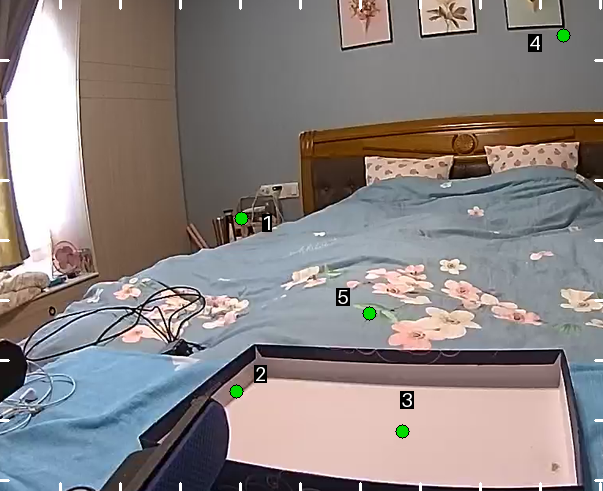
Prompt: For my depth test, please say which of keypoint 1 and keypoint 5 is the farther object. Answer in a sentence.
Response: Of keypoint 1 and keypoint 5, the one sitting further away is keypoint 1.

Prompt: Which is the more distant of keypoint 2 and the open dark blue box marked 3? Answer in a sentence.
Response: Looking at keypoint 2 and the open dark blue box marked 3, the one further back is keypoint 2.

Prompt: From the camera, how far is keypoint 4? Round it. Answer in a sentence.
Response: The camera sees keypoint 4 at a depth of 198 cm.

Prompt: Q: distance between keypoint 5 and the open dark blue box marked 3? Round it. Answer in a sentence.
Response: The open dark blue box marked 3 lies at a distance from keypoint 5 of about 39 cm.

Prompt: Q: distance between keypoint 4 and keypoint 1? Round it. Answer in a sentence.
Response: The segment joining keypoint 4 and keypoint 1 has a length of 201 cm.

